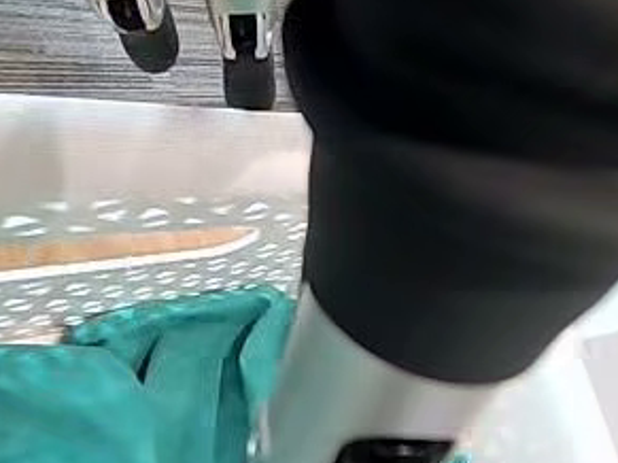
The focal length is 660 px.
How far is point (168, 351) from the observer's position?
211 millimetres

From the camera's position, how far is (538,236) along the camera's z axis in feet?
0.18

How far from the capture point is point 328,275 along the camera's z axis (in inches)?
2.68

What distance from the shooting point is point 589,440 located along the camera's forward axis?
0.553ft

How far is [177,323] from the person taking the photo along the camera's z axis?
8.59 inches

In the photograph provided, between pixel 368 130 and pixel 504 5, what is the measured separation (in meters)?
0.01

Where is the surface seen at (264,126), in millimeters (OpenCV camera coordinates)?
(-11, -26, 162)

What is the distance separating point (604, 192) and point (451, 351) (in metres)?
0.02

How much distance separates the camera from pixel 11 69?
0.62 metres

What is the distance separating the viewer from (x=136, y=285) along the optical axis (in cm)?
19.6

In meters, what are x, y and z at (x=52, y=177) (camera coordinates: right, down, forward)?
(-0.051, -0.011, 0.131)

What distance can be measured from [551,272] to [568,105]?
0.01 metres

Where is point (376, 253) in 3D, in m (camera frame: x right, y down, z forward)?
(0.006, 0.002, 0.062)

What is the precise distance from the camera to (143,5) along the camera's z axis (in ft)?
0.50

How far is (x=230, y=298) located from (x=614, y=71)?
19.0 centimetres

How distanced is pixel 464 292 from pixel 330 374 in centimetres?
2.1

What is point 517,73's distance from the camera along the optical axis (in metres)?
0.05
